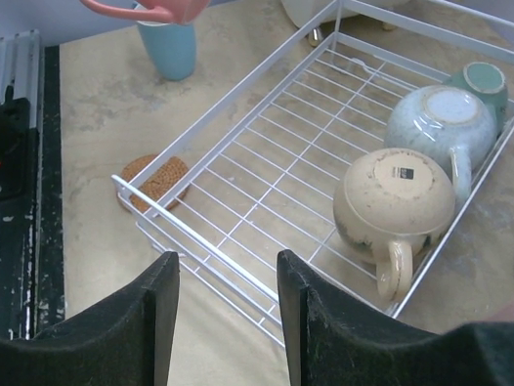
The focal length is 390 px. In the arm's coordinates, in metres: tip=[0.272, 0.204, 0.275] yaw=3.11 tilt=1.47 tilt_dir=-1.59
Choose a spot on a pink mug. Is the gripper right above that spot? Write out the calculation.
Pink mug: at (177, 0)
Going straight down, the gripper lands at: (257, 380)
Offset right in the picture: about -0.047 m
Offset up in the picture: about 0.265 m
Picture right, in the arm's axes = (cos(yaw), sin(yaw)) = (cos(3.11), sin(3.11)) = (-1.000, 0.032)
Picture up, in the arm's axes = (-sin(yaw), cos(yaw)) = (-0.032, -1.000)
Move = offset right * picture right + offset up * picture up = -0.047 * (-1.000, 0.032) + 0.265 * (-0.032, -1.000) = (0.039, -0.267) m
Target = tip + move = (0.272, 0.204) + (0.039, -0.267) = (0.311, -0.063) m
Distance to move = sqrt(0.039^2 + (-0.267)^2) = 0.270 m
Lined up (within 0.02 m)? 0.270 >= 0.02, so no
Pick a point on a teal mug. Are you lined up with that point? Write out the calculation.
Teal mug: at (481, 78)
Going straight down, the gripper lands at: (257, 380)
Offset right in the picture: about 0.255 m
Offset up in the picture: about 0.273 m
Picture right, in the arm's axes = (cos(yaw), sin(yaw)) = (cos(3.11), sin(3.11)) = (-1.000, 0.032)
Picture up, in the arm's axes = (-sin(yaw), cos(yaw)) = (-0.032, -1.000)
Move = offset right * picture right + offset up * picture up = 0.255 * (-1.000, 0.032) + 0.273 * (-0.032, -1.000) = (-0.264, -0.265) m
Target = tip + move = (0.272, 0.204) + (-0.264, -0.265) = (0.008, -0.061) m
Distance to move = sqrt((-0.264)^2 + (-0.265)^2) = 0.374 m
Lined up (within 0.02 m)? 0.374 >= 0.02, so no
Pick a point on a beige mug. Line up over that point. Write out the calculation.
Beige mug: at (394, 203)
Going straight down, the gripper lands at: (257, 380)
Offset right in the picture: about 0.120 m
Offset up in the picture: about 0.106 m
Picture right, in the arm's axes = (cos(yaw), sin(yaw)) = (cos(3.11), sin(3.11)) = (-1.000, 0.032)
Picture up, in the arm's axes = (-sin(yaw), cos(yaw)) = (-0.032, -1.000)
Move = offset right * picture right + offset up * picture up = 0.120 * (-1.000, 0.032) + 0.106 * (-0.032, -1.000) = (-0.123, -0.102) m
Target = tip + move = (0.272, 0.204) + (-0.123, -0.102) = (0.149, 0.102) m
Distance to move = sqrt((-0.123)^2 + (-0.102)^2) = 0.160 m
Already lined up (within 0.02 m)? 0.160 >= 0.02, so no
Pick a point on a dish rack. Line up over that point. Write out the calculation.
Dish rack: at (257, 201)
Going straight down, the gripper lands at: (257, 380)
Offset right in the picture: about 0.009 m
Offset up in the picture: about 0.193 m
Picture right, in the arm's axes = (cos(yaw), sin(yaw)) = (cos(3.11), sin(3.11)) = (-1.000, 0.032)
Picture up, in the arm's axes = (-sin(yaw), cos(yaw)) = (-0.032, -1.000)
Move = offset right * picture right + offset up * picture up = 0.009 * (-1.000, 0.032) + 0.193 * (-0.032, -1.000) = (-0.015, -0.193) m
Target = tip + move = (0.272, 0.204) + (-0.015, -0.193) = (0.257, 0.011) m
Distance to move = sqrt((-0.015)^2 + (-0.193)^2) = 0.194 m
Already lined up (within 0.02 m)? 0.194 >= 0.02, so no
